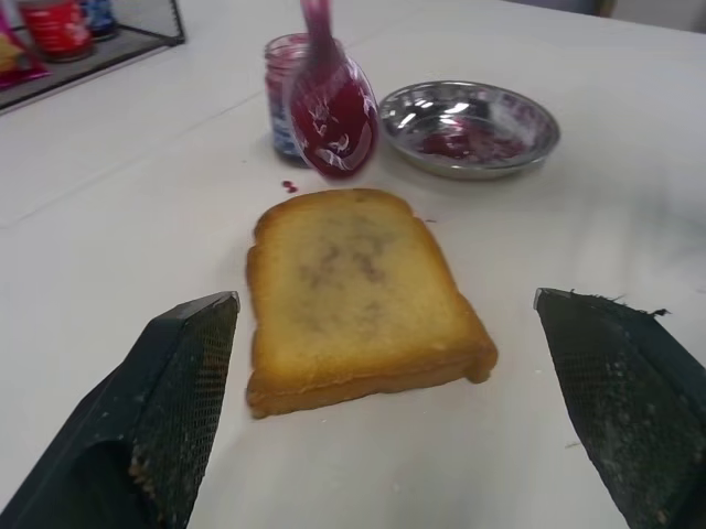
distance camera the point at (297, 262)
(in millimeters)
Estimated at 235 mm.
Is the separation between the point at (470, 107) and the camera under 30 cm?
No
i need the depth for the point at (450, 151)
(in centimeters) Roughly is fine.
The depth is 34 cm.
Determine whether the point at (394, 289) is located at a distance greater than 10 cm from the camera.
Yes
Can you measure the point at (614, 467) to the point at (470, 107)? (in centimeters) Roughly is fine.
Estimated: 35 cm.
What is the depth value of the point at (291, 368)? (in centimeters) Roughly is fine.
Around 19 cm.
